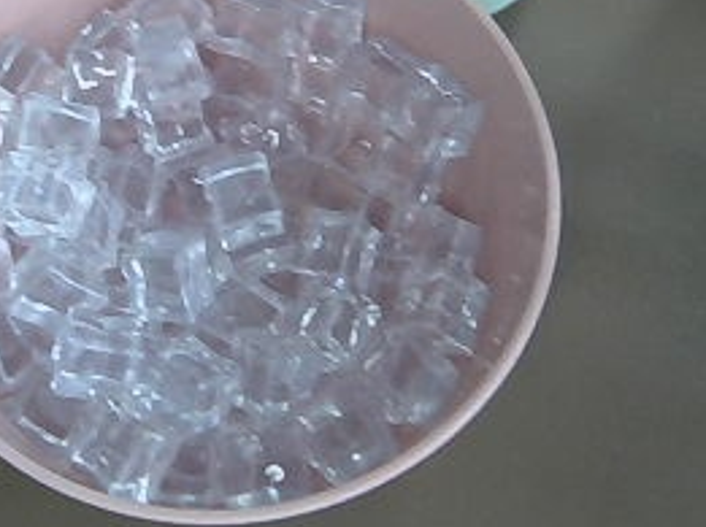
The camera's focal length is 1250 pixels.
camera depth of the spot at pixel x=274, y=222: 41 cm
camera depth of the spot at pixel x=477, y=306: 39 cm
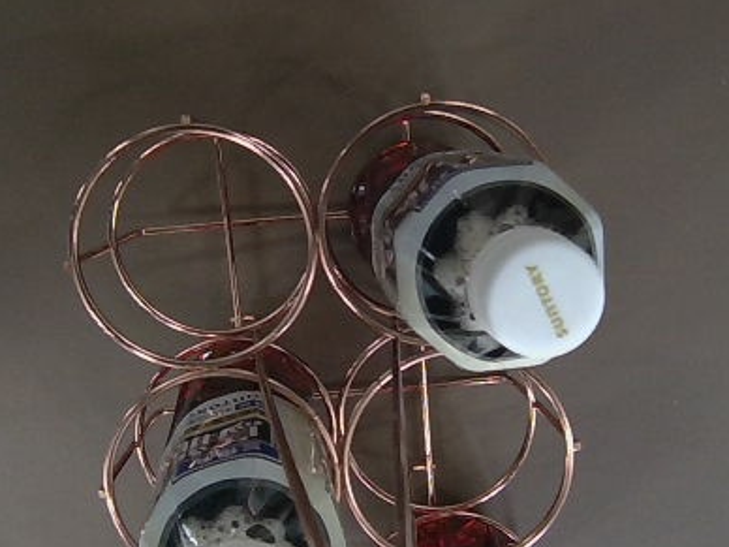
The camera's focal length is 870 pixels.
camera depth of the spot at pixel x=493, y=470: 44 cm
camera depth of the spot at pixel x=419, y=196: 29 cm
